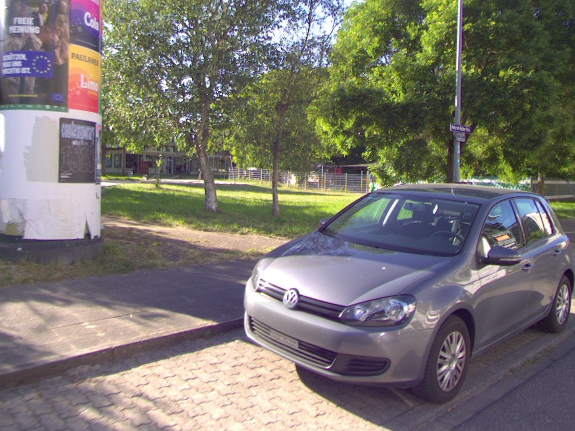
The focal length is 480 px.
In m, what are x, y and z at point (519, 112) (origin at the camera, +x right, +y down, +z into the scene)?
(6.32, -2.72, 13.76)

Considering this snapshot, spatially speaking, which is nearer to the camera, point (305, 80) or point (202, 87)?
point (202, 87)

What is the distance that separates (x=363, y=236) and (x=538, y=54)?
11.6m

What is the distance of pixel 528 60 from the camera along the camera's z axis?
43.7 ft

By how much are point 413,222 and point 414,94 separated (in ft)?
31.8

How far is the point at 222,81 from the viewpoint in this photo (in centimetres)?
1082

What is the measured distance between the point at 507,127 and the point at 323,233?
12.0 metres

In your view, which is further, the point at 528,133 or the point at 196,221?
the point at 528,133

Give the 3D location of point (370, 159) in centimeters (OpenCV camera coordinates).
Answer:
(281, -185, 1680)

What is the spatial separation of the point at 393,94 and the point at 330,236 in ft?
40.2

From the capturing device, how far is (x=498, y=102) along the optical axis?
1372 centimetres

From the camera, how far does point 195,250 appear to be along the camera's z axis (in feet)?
25.9

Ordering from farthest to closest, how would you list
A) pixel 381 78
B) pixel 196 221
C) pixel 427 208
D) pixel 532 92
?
1. pixel 381 78
2. pixel 532 92
3. pixel 196 221
4. pixel 427 208

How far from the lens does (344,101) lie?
14.7m

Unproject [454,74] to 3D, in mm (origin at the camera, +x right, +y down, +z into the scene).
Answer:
(4666, -3836, 13902)

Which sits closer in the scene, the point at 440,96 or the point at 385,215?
the point at 385,215

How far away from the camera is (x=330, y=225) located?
194 inches

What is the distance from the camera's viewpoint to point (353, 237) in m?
4.50

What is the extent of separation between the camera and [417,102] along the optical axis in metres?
14.2

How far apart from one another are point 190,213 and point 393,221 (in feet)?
25.3

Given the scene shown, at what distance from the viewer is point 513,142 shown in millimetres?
14542

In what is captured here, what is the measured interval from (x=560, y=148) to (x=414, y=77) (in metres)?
7.57

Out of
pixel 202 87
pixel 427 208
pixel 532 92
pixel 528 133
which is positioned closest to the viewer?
pixel 427 208
